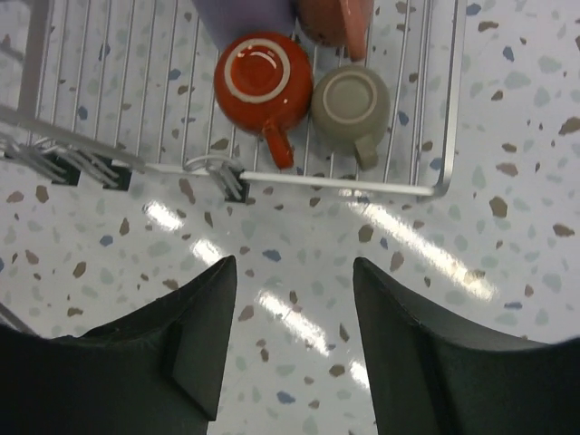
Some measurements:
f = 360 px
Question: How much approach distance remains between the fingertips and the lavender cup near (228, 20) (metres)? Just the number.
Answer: 0.216

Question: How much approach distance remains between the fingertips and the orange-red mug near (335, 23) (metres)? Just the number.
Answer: 0.221

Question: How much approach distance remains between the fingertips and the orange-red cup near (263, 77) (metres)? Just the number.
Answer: 0.174

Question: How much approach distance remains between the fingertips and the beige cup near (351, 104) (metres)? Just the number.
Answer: 0.155

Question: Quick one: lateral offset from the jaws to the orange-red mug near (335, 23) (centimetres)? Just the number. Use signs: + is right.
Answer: +3.2

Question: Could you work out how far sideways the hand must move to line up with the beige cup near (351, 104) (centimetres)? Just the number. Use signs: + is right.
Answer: +4.1

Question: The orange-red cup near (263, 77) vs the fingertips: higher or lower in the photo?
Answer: higher

